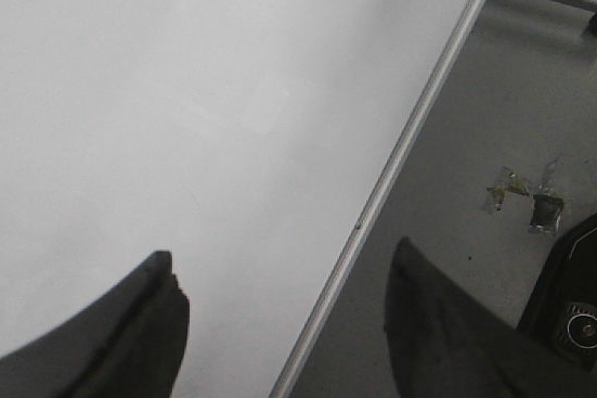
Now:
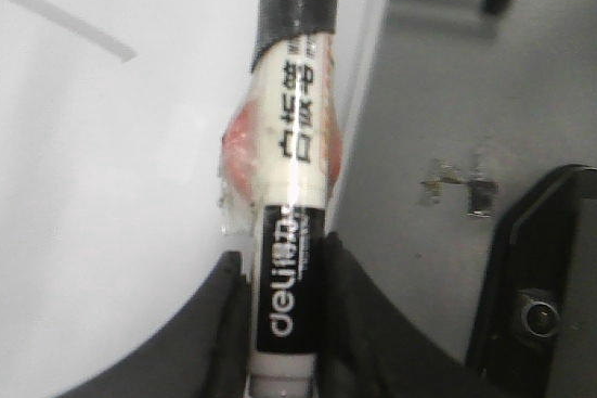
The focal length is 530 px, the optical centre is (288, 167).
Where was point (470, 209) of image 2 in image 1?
[532, 222]
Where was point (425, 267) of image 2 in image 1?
[474, 268]
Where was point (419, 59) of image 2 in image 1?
[510, 67]
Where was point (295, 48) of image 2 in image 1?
moved
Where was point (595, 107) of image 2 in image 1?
out of view
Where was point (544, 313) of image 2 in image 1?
[589, 326]
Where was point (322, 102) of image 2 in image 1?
moved
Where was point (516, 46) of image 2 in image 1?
out of view
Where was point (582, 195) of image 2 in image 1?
out of view
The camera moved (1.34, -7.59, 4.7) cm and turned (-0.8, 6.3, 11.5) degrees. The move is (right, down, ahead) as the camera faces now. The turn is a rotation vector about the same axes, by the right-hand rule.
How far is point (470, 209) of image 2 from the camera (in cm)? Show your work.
Match in image 1: (532, 222)
Lens distortion: small
Without the rotation = (532, 222) rotated by (0.8, -6.3, -11.5) degrees = (470, 170)
Shift in y = 170 − 209 = -39 px
Pixels from centre = 170 − 167 = 3 px
Depth = (focal length × move down − pixels from centre × move ahead) / shift = (530 × (-7.59) − 3 × 4.7) / (-39) = (-4022.7 − 14.1) / (-39) = -4036.8 / (-39) = 103.5 cm
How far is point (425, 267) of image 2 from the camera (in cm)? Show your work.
Match in image 1: (474, 268)
Lens distortion: small
Without the rotation = (474, 268) rotated by (0.8, -6.3, -11.5) degrees = (426, 225)
Shift in y = 225 − 267 = -42 px
Pixels from centre = 225 − 167 = 58 px
Depth = (focal length × move down − pixels from centre × move ahead) / shift = (530 × (-7.59) − 58 × 4.7) / (-42) = (-4022.7 − 272.6) / (-42) = -4295.3 / (-42) = 102.3 cm
